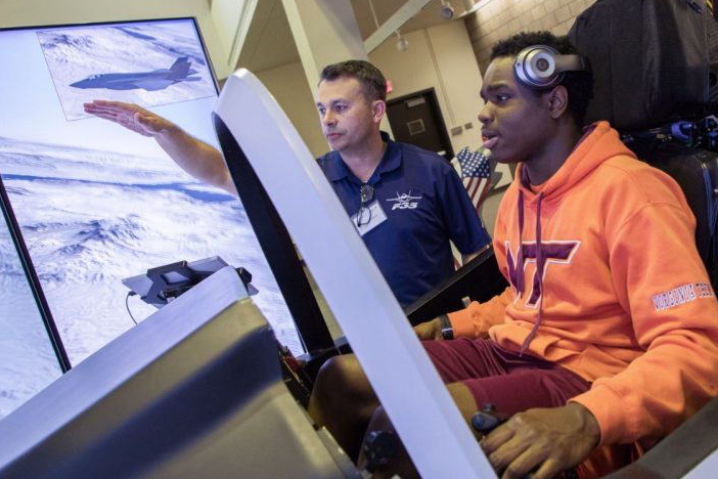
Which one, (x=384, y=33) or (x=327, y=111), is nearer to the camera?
(x=327, y=111)

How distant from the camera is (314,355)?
1085mm

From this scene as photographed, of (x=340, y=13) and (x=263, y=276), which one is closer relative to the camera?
(x=263, y=276)

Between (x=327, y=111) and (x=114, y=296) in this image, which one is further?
(x=114, y=296)

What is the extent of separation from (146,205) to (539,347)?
2.00 meters

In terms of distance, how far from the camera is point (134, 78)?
2616 millimetres

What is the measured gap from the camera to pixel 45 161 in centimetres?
232

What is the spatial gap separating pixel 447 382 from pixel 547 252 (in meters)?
0.32

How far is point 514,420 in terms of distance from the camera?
67 cm

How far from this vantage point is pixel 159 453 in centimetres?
51

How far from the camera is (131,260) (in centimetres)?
240

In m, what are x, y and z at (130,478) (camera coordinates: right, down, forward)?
(-0.21, 0.22, 0.50)

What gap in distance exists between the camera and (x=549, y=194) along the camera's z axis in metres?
1.09

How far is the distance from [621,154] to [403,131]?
8.06 meters

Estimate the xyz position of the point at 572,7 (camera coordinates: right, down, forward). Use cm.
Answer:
(270, -293, 687)

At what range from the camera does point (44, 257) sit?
2253 mm

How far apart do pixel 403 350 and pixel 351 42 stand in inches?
137

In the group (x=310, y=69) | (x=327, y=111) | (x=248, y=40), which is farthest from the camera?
(x=248, y=40)

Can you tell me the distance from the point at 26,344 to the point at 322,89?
63.7 inches

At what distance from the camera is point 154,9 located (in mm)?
5465

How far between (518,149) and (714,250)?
43 centimetres

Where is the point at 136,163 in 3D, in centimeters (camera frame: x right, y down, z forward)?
(-102, -35, 249)

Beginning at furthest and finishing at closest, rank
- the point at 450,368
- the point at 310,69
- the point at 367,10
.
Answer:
the point at 367,10 > the point at 310,69 > the point at 450,368
